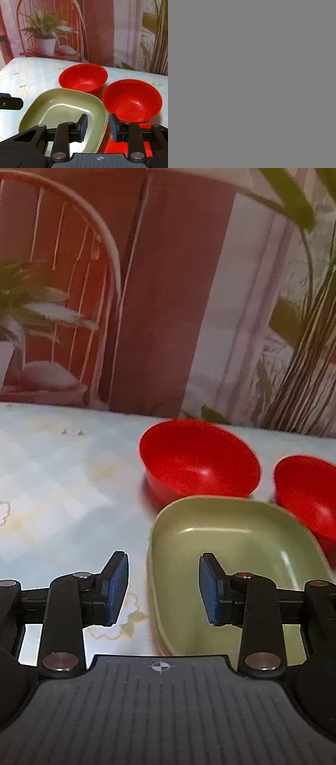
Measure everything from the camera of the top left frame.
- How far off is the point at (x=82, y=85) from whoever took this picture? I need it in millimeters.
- About 355 millimeters
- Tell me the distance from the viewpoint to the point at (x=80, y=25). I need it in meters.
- About 0.460 meters
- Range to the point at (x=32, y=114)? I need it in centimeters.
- About 24.3 centimeters
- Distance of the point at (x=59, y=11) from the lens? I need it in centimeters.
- About 46.0 centimeters
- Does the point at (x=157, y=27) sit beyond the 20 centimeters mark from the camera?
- Yes
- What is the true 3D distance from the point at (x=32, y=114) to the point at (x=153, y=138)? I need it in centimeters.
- About 22.7 centimeters
